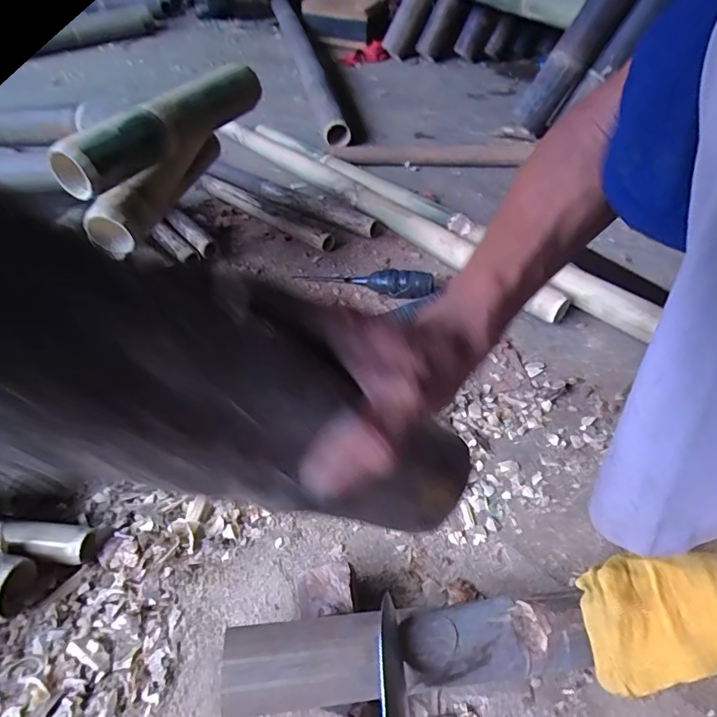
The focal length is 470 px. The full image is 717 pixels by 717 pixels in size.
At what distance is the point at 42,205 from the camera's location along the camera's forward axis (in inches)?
23.16

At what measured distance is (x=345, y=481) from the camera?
0.573 feet

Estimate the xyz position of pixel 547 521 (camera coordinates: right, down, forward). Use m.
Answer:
(0.181, 0.156, 0.452)

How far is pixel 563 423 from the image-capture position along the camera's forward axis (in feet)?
1.735

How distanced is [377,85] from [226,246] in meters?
0.731

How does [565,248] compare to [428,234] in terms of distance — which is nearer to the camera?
[565,248]

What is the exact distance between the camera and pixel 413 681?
316 millimetres

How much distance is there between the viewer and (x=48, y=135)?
0.575 meters

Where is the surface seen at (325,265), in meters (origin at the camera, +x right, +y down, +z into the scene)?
(-0.048, -0.136, 0.691)

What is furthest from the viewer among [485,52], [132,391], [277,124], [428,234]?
[485,52]

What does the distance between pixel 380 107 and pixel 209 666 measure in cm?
108.7

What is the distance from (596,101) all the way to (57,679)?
554 mm

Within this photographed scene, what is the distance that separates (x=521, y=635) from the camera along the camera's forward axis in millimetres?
331

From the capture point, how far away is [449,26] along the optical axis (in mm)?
1172

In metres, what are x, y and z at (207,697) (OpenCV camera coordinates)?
(-0.113, 0.253, 0.351)

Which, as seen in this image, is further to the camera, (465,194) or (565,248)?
(465,194)

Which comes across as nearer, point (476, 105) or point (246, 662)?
point (246, 662)

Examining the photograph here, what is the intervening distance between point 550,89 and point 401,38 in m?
0.475

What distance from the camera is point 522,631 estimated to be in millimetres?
332

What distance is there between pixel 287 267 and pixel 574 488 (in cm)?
46.5

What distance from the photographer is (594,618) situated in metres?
0.329

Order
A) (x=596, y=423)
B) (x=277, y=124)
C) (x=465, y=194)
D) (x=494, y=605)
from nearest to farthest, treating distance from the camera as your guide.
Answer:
(x=494, y=605) → (x=596, y=423) → (x=465, y=194) → (x=277, y=124)

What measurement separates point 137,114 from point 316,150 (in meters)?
0.469
